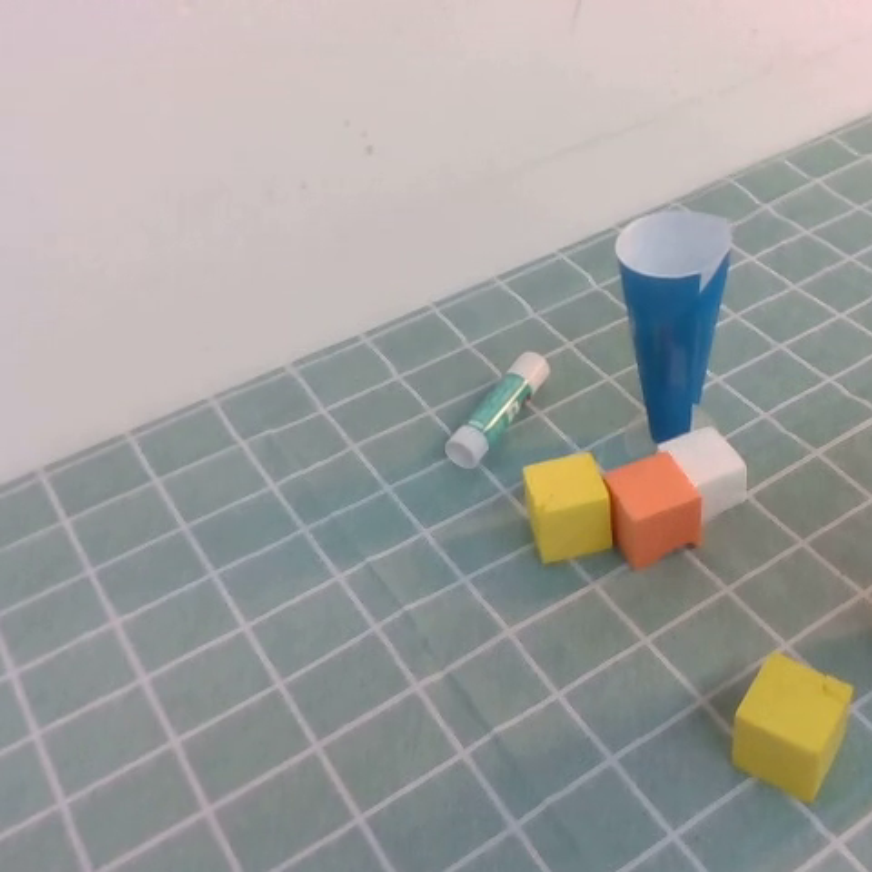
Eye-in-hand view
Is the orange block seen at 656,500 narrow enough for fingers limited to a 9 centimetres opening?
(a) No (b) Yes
(b)
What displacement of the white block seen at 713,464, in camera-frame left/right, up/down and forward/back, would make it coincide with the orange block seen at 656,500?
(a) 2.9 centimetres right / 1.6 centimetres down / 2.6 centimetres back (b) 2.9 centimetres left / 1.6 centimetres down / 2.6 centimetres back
(b)
